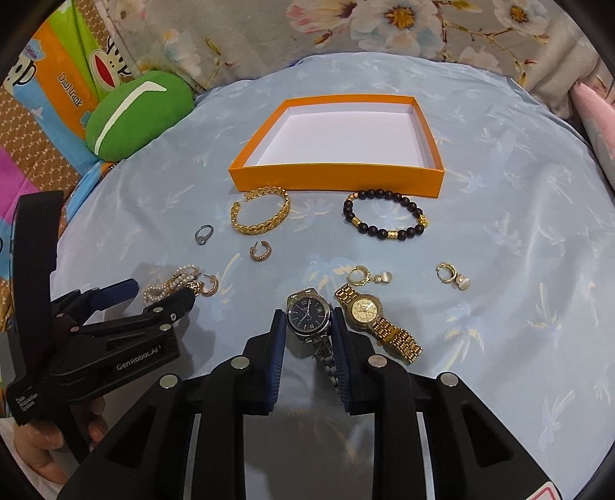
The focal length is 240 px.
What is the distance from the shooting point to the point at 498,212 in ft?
0.557

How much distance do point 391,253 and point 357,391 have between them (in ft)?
0.403

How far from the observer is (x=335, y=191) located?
0.221m

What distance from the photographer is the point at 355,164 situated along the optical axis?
7.54 inches

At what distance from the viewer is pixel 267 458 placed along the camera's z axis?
10.4 centimetres

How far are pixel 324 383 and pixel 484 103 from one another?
49.5 cm

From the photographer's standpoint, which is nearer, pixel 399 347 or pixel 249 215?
pixel 399 347

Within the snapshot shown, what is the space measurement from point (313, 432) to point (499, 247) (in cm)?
19.4

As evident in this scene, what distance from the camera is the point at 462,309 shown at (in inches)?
5.29

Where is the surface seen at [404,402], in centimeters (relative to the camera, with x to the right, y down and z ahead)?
(2.8, 4.2, 5.7)

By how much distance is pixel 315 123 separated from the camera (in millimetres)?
314

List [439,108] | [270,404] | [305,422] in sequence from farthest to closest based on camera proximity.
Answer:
1. [439,108]
2. [305,422]
3. [270,404]

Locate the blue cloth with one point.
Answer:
[519, 215]

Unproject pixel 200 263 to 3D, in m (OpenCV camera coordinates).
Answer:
(-0.098, 0.004, 0.200)

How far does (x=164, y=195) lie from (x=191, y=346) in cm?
23.3

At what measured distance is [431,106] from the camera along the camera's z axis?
0.989 feet

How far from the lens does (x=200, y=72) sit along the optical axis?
1.573 ft
